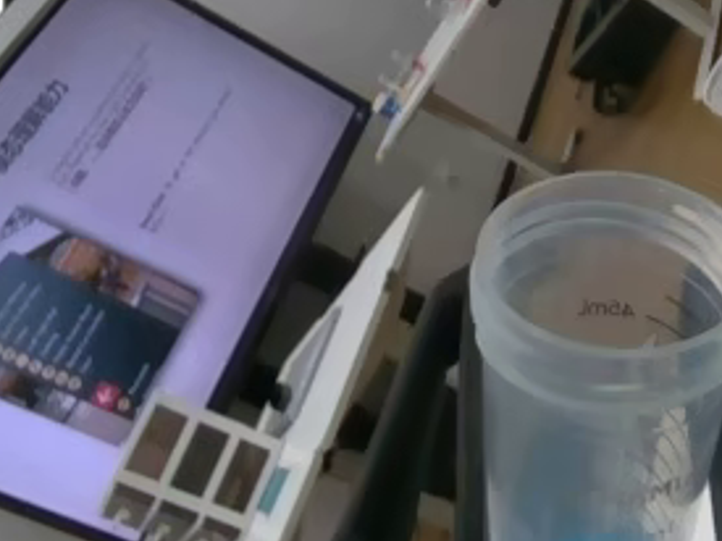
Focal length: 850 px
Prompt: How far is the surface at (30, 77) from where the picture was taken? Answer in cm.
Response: 313.2 cm

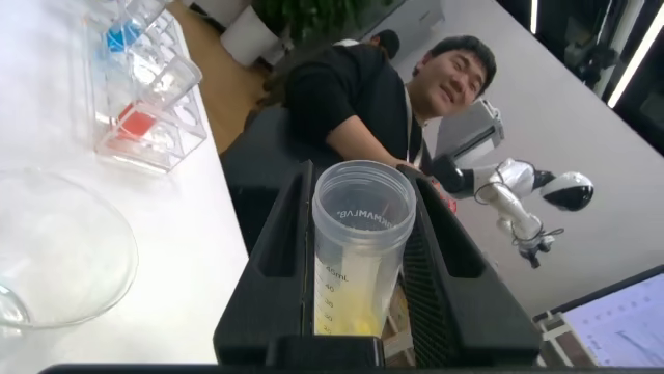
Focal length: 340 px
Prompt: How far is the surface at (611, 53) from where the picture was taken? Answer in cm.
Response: 400.3 cm

